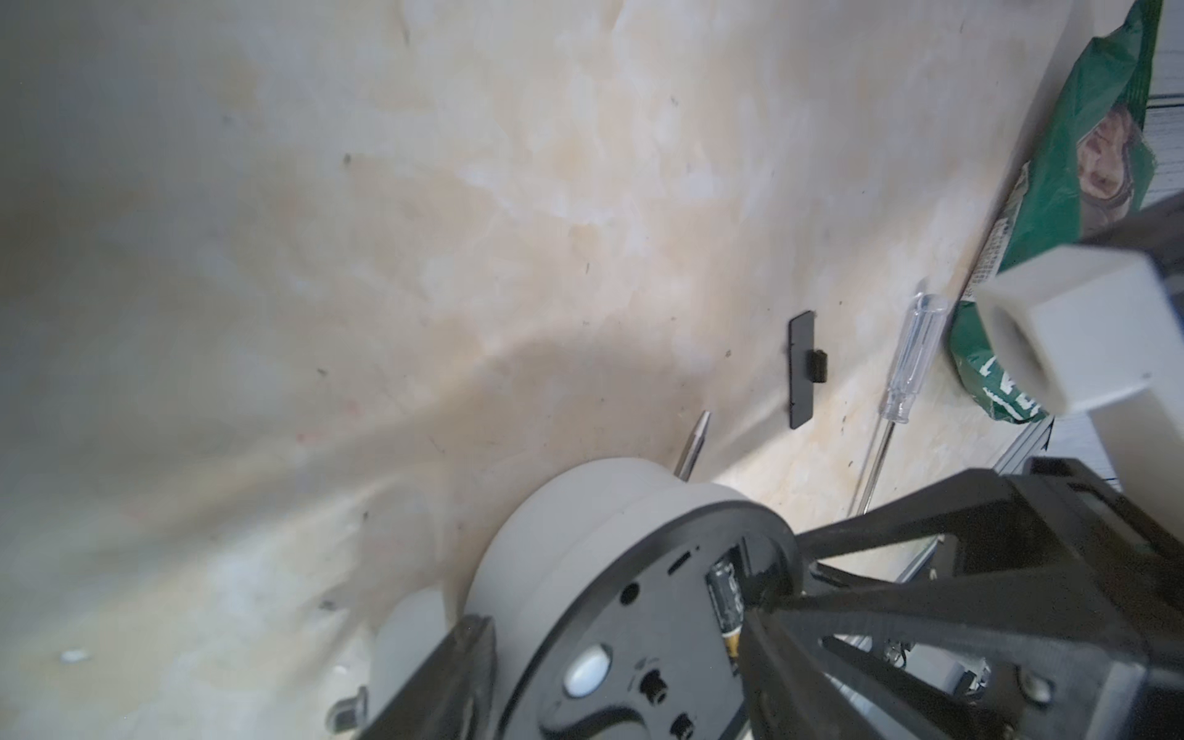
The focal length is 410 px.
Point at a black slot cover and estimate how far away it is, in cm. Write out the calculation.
Location: (803, 371)
Edge pixels: (806, 311), (808, 420)
Apparent size = √((808 - 806)² + (420 - 311)²) = 109 px
Real size ≈ 5.3 cm
Distance = focal length × real size / apparent size = 410 × 5.3 / 109 = 19.9 cm
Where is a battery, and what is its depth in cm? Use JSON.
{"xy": [726, 596], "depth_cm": 12.0}
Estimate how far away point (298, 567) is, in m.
0.105
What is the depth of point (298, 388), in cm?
9.5
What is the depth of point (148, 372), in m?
0.081
